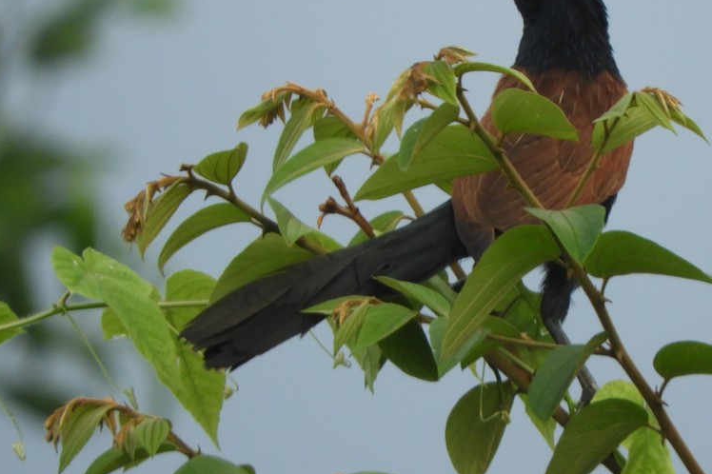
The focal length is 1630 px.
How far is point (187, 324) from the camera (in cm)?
63.4
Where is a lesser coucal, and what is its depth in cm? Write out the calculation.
Location: (477, 198)
Endpoints: (209, 365), (607, 40)
Apparent size = sqrt((607 - 209)^2 + (365 - 40)^2) = 514 px
Real size: about 28.0 cm
Depth = focal length * real size / apparent size = 1630 * 28.0 / 514 = 88.8 cm
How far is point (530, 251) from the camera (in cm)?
50.0
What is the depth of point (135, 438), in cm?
57.2
